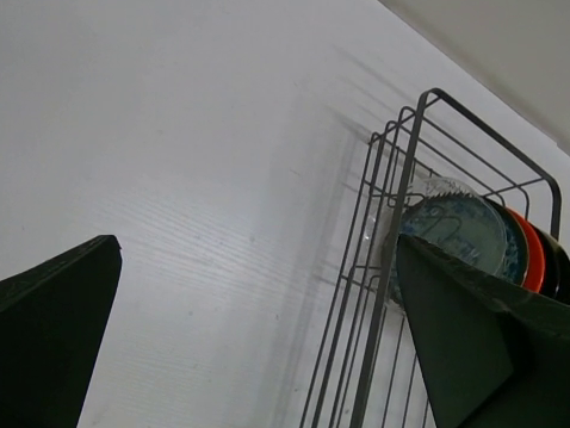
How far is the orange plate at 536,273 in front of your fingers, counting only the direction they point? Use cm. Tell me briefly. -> Something like 14.0 cm.
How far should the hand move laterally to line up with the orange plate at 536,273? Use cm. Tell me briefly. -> Looks like 26.1 cm to the right.
